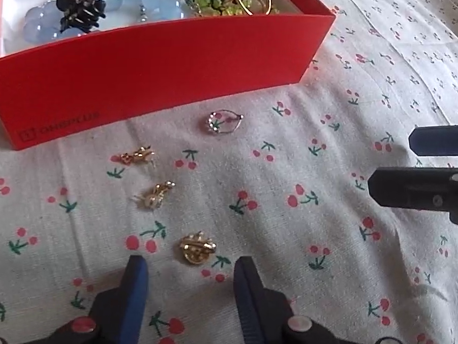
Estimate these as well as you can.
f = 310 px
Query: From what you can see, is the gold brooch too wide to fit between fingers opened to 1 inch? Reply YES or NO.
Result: NO
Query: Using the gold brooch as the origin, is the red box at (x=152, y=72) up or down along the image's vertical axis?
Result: up
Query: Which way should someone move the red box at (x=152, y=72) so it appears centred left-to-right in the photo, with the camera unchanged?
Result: right
